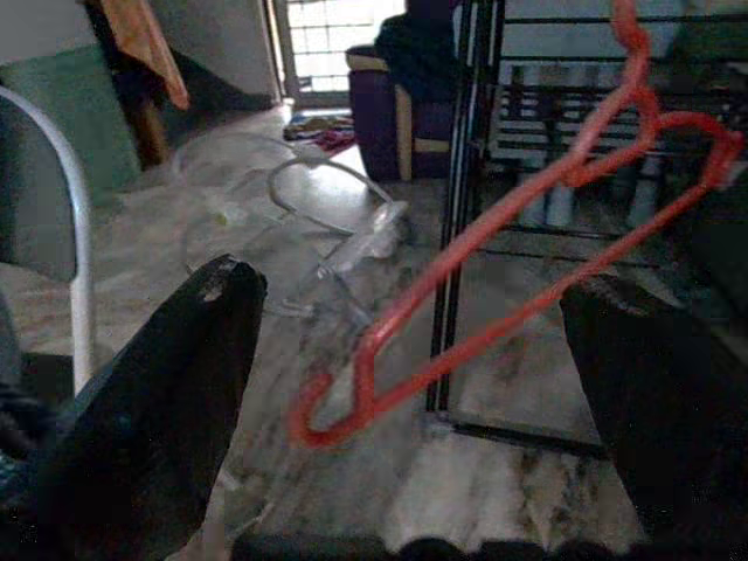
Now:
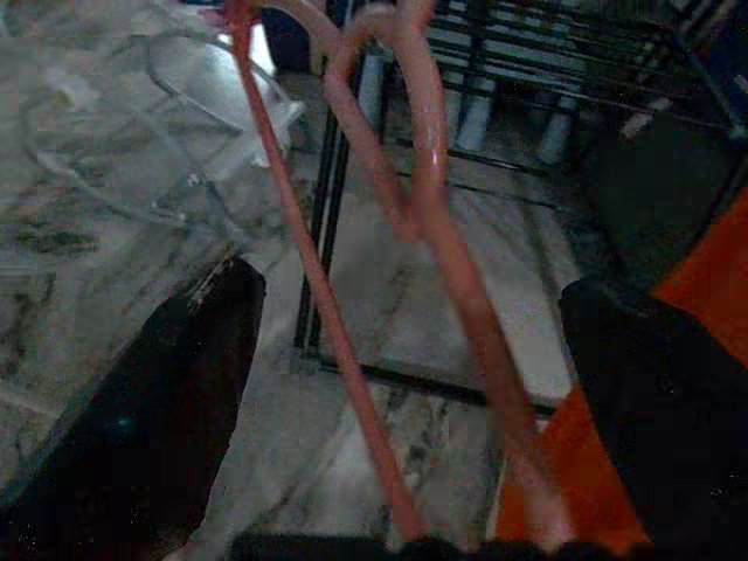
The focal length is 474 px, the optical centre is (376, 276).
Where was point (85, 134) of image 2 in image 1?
[225, 250]
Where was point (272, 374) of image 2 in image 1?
[406, 441]
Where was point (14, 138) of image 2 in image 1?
[173, 259]
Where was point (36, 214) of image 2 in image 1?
hidden
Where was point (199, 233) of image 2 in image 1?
[325, 320]
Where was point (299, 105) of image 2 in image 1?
[404, 204]
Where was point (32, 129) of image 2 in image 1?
[185, 250]
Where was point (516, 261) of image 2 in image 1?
hidden
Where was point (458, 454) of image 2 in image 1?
[606, 516]
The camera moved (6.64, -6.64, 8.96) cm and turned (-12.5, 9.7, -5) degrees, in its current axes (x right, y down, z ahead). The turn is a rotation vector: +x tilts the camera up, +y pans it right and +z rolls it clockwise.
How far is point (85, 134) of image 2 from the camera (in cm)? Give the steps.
Same point in image 1: (225, 250)
Lens distortion: small
With the camera's turn undone = (225, 250) rotated by (12.5, -9.7, 5) degrees = (130, 118)
Disparity in x = 130 − 85 = 45 px
Pixels from centre = 130 − 376 = -246 px
Depth = (focal length × move right − pixels from centre × move ahead) / disparity = (474 × 6.64 − (-246) × 8.96) / 45 = (3147.36 − (-2204.16)) / 45 = 5351.52 / 45 = 118.9 cm
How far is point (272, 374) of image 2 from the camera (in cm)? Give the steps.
Same point in image 1: (406, 441)
Lens distortion: small
With the camera's turn undone = (406, 441) rotated by (12.5, -9.7, 5) degrees = (316, 331)
Disparity in x = 316 − 272 = 44 px
Pixels from centre = 316 − 376 = -60 px
Depth = (focal length × move right − pixels from centre × move ahead) / disparity = (474 × 6.64 − (-60) × 8.96) / 44 = (3147.36 − (-537.6)) / 44 = 3684.96 / 44 = 83.7 cm
